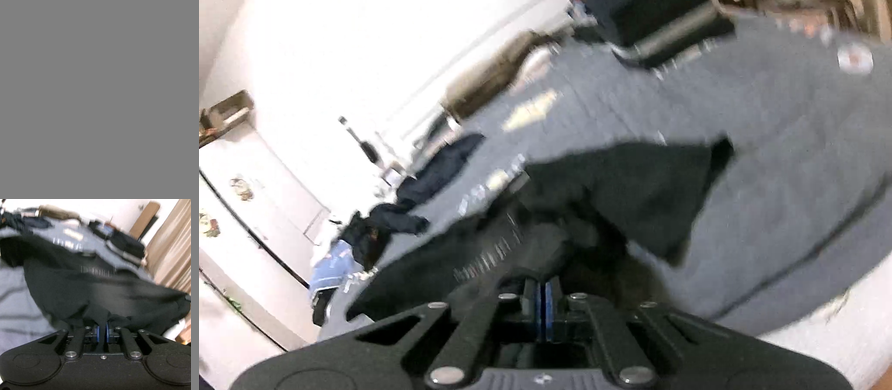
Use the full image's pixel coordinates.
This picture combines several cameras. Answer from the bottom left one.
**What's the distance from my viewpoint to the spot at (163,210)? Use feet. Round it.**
The spot at (163,210) sits 4 ft from the camera.

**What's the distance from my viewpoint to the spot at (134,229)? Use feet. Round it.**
The spot at (134,229) sits 6 ft from the camera.

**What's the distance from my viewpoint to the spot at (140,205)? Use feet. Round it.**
The spot at (140,205) sits 5 ft from the camera.

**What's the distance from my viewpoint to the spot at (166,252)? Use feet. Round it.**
The spot at (166,252) sits 4 ft from the camera.

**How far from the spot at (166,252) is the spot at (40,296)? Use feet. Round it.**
The estimated distance from the spot at (166,252) to the spot at (40,296) is 6 ft.

